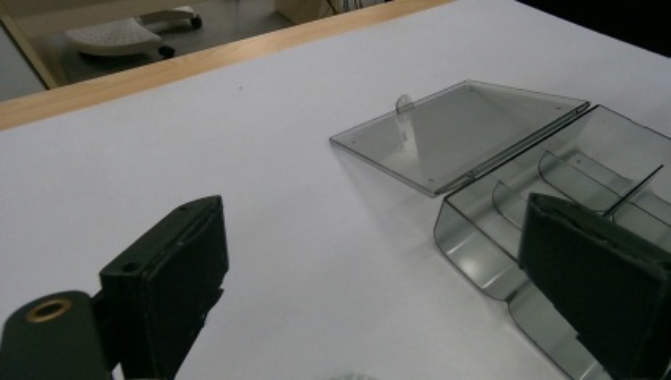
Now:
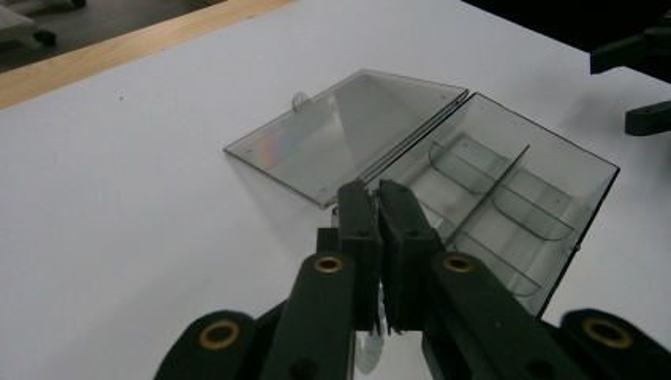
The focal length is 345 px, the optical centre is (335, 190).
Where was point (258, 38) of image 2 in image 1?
[364, 47]
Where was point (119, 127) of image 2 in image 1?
[238, 111]
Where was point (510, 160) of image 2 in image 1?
[635, 181]
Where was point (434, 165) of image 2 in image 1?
[543, 177]
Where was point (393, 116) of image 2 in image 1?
[498, 125]
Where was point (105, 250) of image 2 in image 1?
hidden
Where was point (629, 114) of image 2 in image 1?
out of view
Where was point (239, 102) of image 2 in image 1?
[345, 99]
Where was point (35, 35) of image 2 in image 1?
[159, 49]
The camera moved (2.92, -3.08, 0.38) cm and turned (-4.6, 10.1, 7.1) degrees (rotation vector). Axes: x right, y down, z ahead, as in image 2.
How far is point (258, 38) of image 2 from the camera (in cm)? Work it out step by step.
Same point in image 1: (364, 47)
Lens distortion: small
With the camera's turn undone = (364, 47) rotated by (4.6, -10.1, -7.1) degrees = (283, 14)
Parallax in x = 283 - 258 = 25 px
Pixels from centre = 283 - 335 = -52 px
Depth = (focal length × move right - pixels from centre × move ahead) / parallax = (345 × 2.92 - (-52) × 0.38) / 25 = (1007.4 - (-19.76)) / 25 = 1027.16 / 25 = 41.1 cm
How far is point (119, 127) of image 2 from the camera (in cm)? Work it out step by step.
Same point in image 1: (238, 111)
Lens distortion: small
With the camera's turn undone = (238, 111) rotated by (4.6, -10.1, -7.1) degrees = (153, 92)
Parallax in y = 92 - 127 = -35 px
Pixels from centre = 92 - 190 = -98 px
Depth = (focal length × move down - pixels from centre × move ahead) / parallax = (345 × (-3.08) - (-98) × 0.38) / (-35) = (-1062.6 - (-37.24)) / (-35) = -1025.36 / (-35) = 29.3 cm
